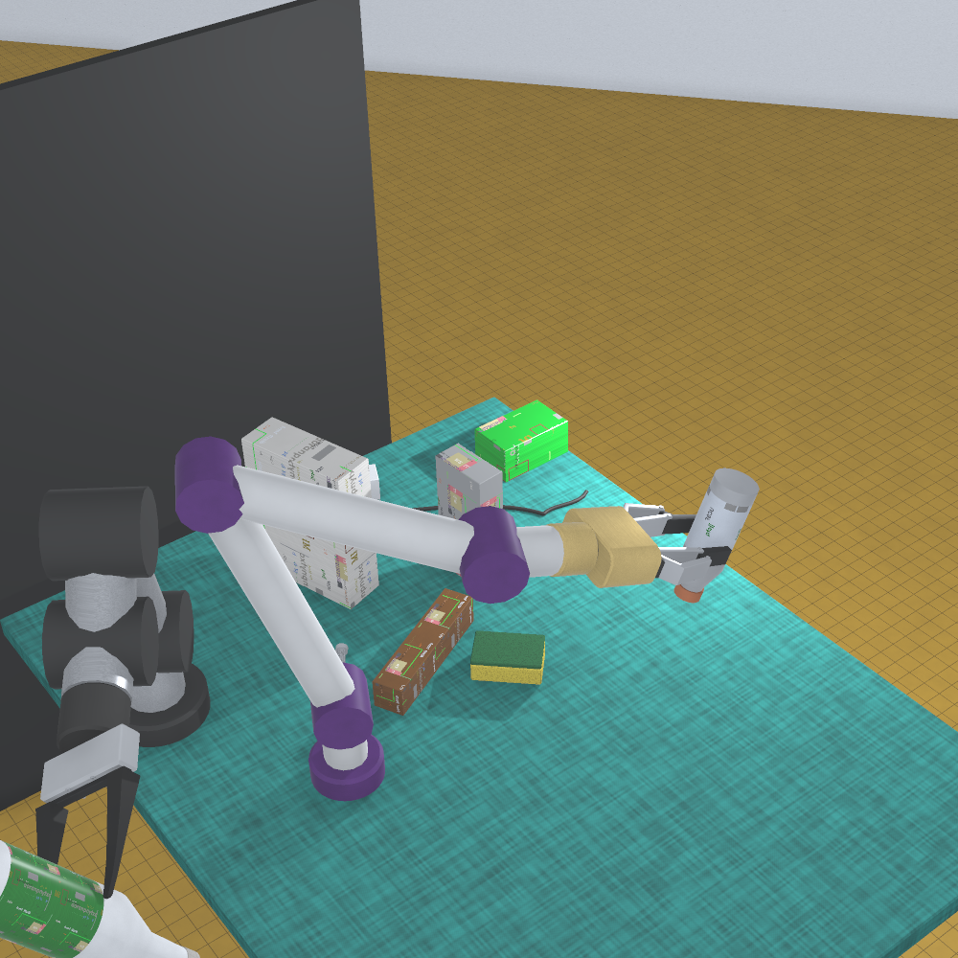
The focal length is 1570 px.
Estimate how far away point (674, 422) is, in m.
3.468
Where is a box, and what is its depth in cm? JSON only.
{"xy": [422, 651], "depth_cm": 189.9}
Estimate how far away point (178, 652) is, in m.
1.769
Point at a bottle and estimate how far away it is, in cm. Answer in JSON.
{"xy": [718, 522], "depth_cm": 163.6}
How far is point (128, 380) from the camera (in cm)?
236.9
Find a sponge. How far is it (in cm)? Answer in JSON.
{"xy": [508, 657], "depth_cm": 190.0}
